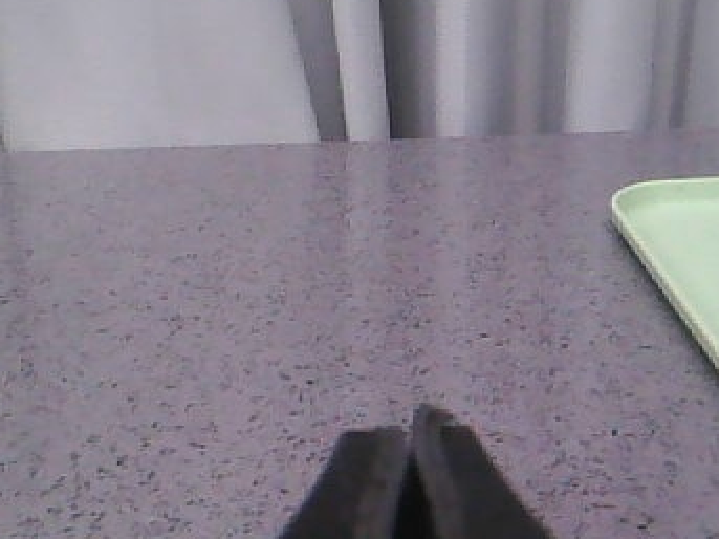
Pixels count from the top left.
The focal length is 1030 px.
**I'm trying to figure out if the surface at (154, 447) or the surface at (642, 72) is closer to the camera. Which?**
The surface at (154, 447)

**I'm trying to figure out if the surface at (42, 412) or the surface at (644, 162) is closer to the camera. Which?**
The surface at (42, 412)

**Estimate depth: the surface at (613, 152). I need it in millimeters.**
608 millimetres

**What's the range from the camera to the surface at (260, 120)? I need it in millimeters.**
645 millimetres

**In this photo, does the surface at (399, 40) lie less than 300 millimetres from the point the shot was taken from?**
No

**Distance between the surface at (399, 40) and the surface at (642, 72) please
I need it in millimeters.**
155 millimetres

